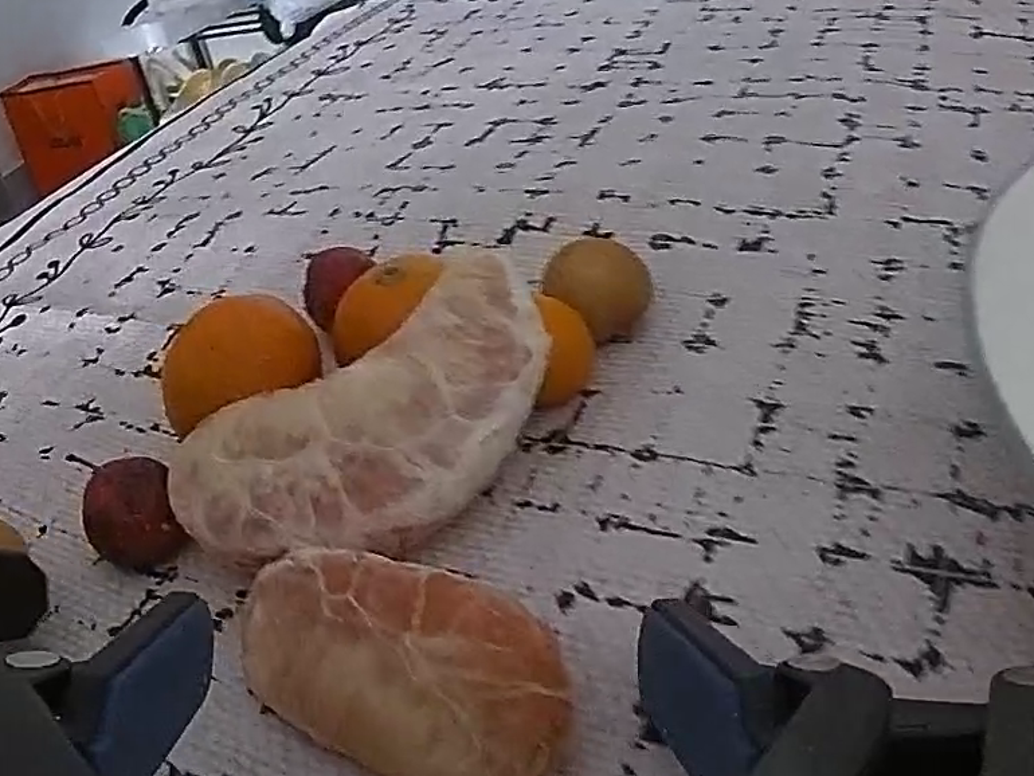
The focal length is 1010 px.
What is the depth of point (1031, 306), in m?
0.166
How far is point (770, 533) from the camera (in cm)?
18.1
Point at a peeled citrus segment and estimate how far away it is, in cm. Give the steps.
Pixel: (411, 671)
Edge pixels: (362, 764), (452, 575)
Size in pixels = sqrt((452 - 362)^2 + (764 - 575)^2) = 209 px
Actual size ≈ 3.5 cm
Depth = focal length * actual size / size in pixels = 1010 * 3.5 / 209 = 16.9 cm
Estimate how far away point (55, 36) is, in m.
2.441
